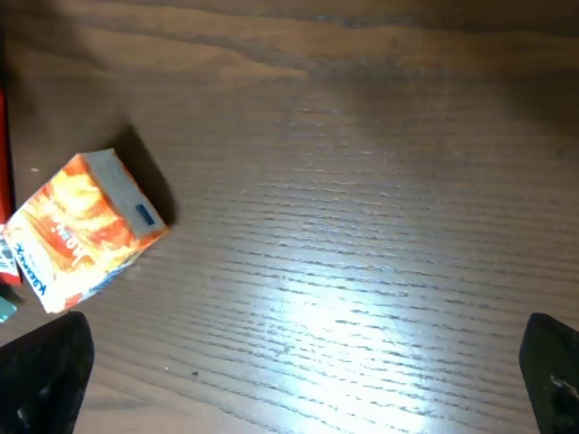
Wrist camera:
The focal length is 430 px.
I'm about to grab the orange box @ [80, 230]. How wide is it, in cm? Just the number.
7.3
